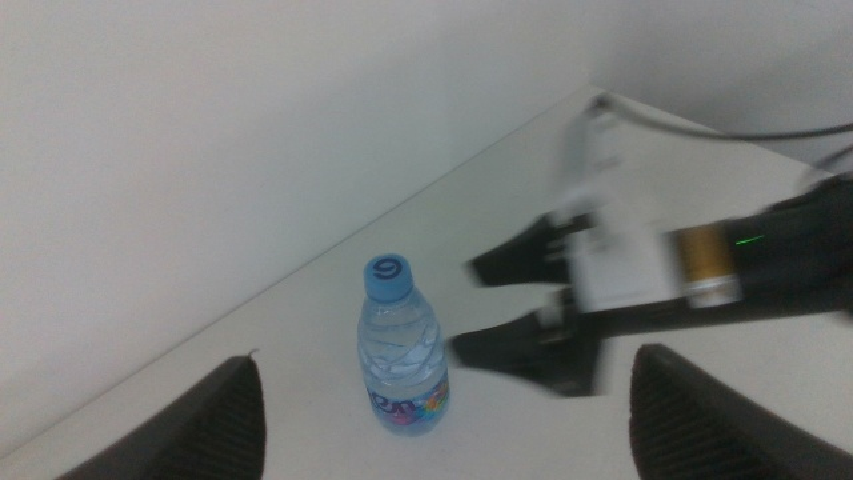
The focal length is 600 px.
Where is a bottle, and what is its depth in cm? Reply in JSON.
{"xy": [400, 354], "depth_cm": 40.9}
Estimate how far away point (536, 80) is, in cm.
79.0
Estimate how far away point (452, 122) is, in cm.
71.4
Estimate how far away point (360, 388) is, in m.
0.564
